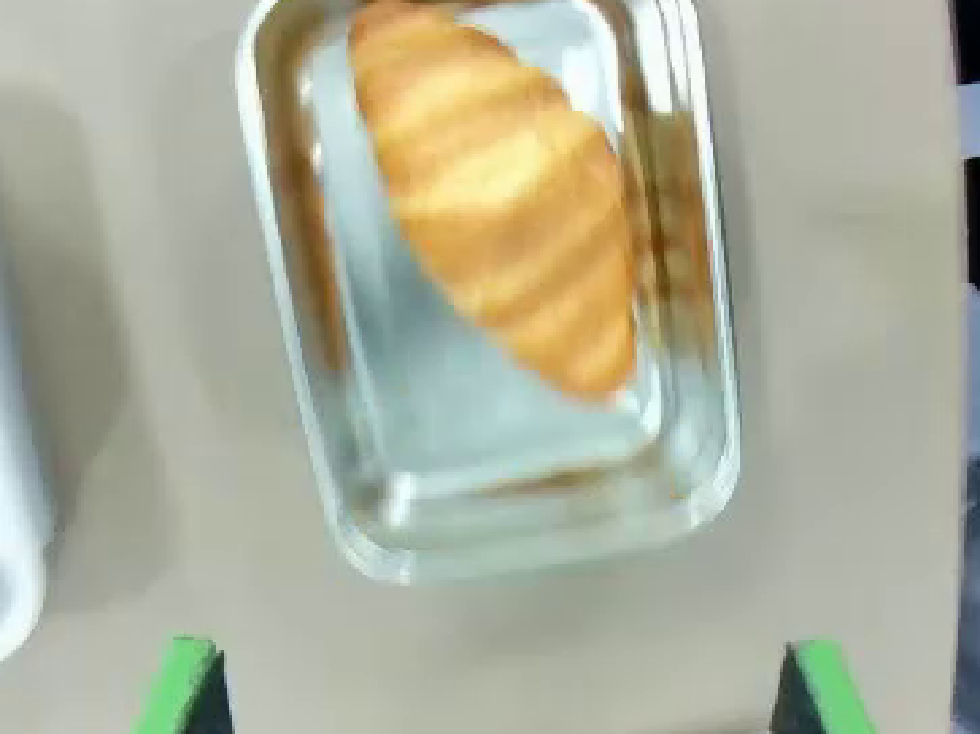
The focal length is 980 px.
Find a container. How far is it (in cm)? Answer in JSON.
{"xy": [525, 535], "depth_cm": 30.6}
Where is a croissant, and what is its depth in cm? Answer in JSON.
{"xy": [498, 195], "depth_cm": 27.2}
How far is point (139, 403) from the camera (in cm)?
32.6
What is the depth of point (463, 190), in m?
0.272
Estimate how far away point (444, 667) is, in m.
0.363
